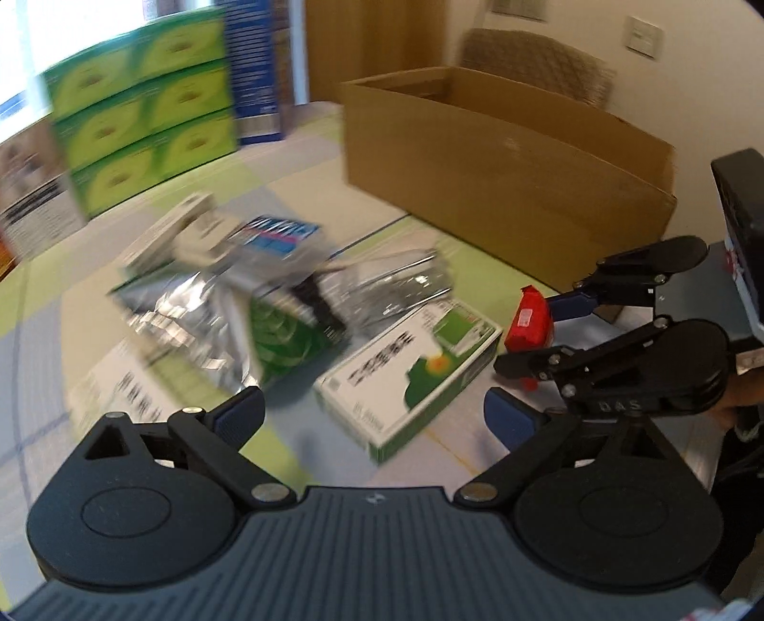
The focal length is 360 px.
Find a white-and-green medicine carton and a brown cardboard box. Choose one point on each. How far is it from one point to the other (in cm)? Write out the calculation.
White-and-green medicine carton: pixel (383, 393), depth ≈ 18.4 cm
Brown cardboard box: pixel (534, 175), depth ≈ 24.7 cm
Offset across the image ≈ 19.0 cm
Depth offset = 24.7 − 18.4 = 6.3 cm
Straight-line distance = √(offset across the image² + depth offset²) = √(19.0² + 6.3²) = 20.0 cm
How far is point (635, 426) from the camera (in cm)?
7.4
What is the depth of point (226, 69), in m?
0.396
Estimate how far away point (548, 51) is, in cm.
61.9
